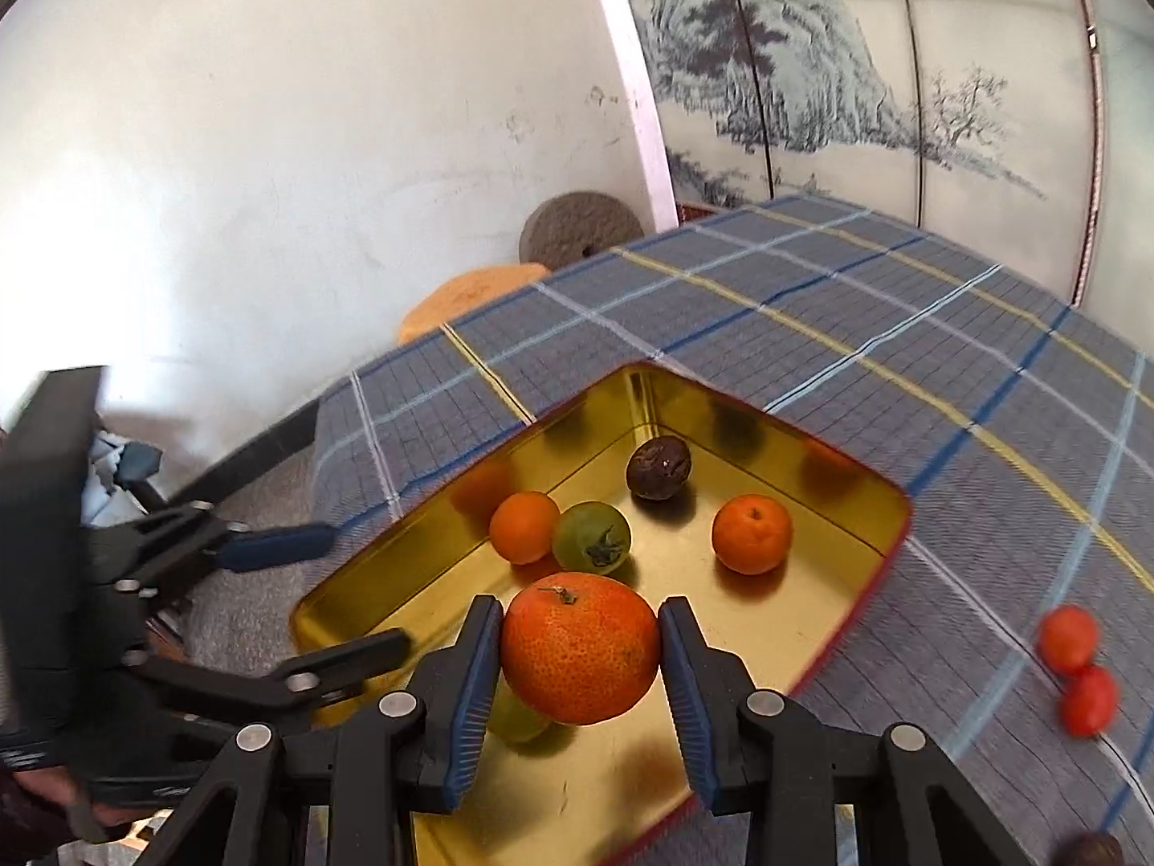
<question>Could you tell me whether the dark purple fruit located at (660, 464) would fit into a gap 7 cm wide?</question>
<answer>yes</answer>
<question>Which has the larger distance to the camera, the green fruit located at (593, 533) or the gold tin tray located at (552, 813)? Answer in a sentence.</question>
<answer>The green fruit sits farther back.</answer>
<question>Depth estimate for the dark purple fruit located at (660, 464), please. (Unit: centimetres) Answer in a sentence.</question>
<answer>It's about 24.9 cm away.</answer>
